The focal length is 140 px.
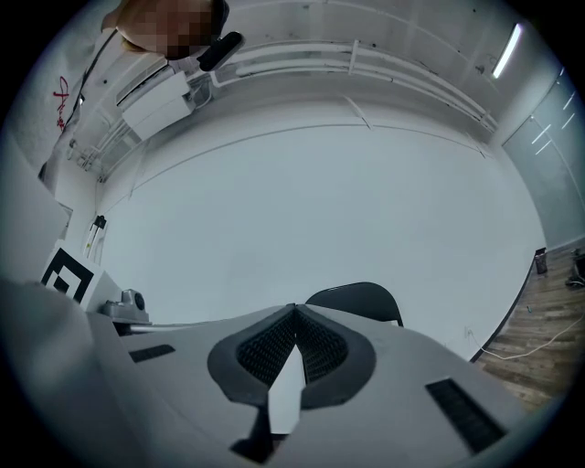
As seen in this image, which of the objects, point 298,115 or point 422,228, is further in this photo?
point 298,115

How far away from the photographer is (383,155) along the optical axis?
798mm

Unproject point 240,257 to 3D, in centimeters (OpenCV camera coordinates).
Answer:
(-26.6, 11.0, 66.0)

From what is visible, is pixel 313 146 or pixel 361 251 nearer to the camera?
pixel 361 251

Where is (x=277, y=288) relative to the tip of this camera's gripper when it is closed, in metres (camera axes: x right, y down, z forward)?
(-0.068, 0.188, 0.493)

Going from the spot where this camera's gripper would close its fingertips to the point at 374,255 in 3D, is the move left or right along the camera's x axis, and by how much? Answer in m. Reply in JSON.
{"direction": "right", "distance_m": 0.393}

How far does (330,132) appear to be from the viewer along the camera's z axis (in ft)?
2.982

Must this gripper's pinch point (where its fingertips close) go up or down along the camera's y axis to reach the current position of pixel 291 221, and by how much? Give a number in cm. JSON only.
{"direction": "up", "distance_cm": 12.3}

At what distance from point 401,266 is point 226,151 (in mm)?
1418

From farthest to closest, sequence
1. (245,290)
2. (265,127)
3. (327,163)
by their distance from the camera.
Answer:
1. (265,127)
2. (327,163)
3. (245,290)

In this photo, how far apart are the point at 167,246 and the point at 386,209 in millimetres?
1368

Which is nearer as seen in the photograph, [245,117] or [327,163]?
[327,163]

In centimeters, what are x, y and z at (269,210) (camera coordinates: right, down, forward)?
(-13.3, -13.3, 72.7)

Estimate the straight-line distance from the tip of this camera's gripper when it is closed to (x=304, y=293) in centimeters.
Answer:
52.1

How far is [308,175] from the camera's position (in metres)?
0.781

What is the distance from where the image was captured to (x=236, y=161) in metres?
0.890

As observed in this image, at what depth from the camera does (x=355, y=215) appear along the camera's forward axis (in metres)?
0.676

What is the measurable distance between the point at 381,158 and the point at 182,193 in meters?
1.479

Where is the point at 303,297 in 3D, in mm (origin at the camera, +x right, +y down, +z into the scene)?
(44, 274, 577)

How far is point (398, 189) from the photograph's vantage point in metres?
0.704

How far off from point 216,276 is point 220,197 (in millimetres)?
479

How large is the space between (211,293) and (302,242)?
1.747ft

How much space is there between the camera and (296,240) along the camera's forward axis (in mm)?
661

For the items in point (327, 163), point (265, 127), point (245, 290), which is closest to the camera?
point (245, 290)

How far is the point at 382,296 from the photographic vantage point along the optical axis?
0.502 metres

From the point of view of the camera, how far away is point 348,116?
99.0cm

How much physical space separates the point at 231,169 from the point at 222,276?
713 millimetres
